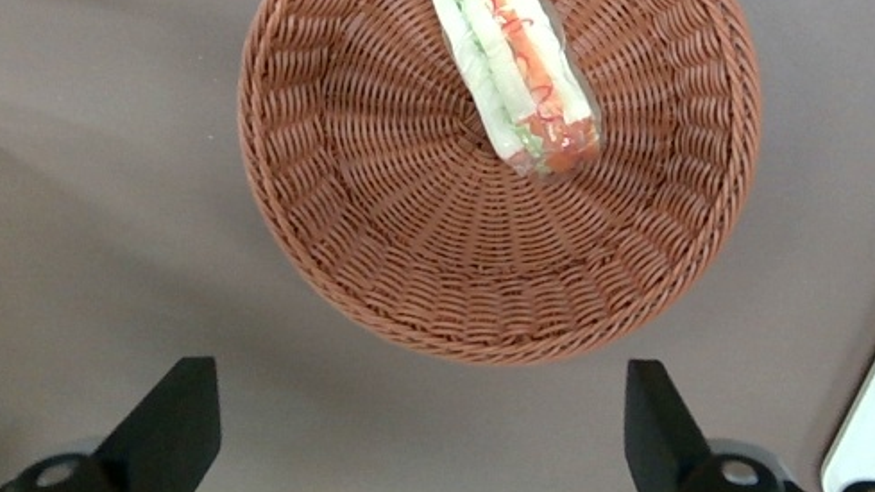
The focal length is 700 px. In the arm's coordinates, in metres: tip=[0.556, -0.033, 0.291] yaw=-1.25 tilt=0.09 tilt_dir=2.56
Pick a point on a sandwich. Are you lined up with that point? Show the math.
Sandwich: at (510, 58)
Going straight down, the gripper lands at: (489, 134)
Error right in the picture ≈ 0.015 m
Error up in the picture ≈ 0.055 m
Picture right, in the arm's axes = (cos(yaw), sin(yaw)) = (cos(-1.25), sin(-1.25)) = (0.315, -0.949)
Picture up, in the arm's axes = (-sin(yaw), cos(yaw)) = (0.949, 0.315)
Move = error right · picture right + error up · picture up = 0.015 · (0.315, -0.949) + 0.055 · (0.949, 0.315) = (0.057, 0.003) m
New position = tip + move = (0.556, -0.033) + (0.057, 0.003) = (0.613, -0.030) m
Distance to move = √(0.057² + 0.003²) = 0.057 m
Lined up (within 0.02 m)? 0.057 ≥ 0.02, so no
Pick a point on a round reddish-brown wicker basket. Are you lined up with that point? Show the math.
Round reddish-brown wicker basket: at (315, 194)
Going straight down, the gripper lands at: (489, 134)
Error right in the picture ≈ -0.108 m
Error up in the picture ≈ -0.038 m
Picture right, in the arm's axes = (cos(yaw), sin(yaw)) = (cos(-1.25), sin(-1.25)) = (0.315, -0.949)
Picture up, in the arm's axes = (-sin(yaw), cos(yaw)) = (0.949, 0.315)
Move = error right · picture right + error up · picture up = -0.108 · (0.315, -0.949) + (-0.038) · (0.949, 0.315) = (-0.070, 0.091) m
New position = tip + move = (0.556, -0.033) + (-0.070, 0.091) = (0.486, 0.058) m
Distance to move = √((-0.070)² + 0.091²) = 0.115 m
Lined up (within 0.02 m)? 0.115 ≥ 0.02, so no
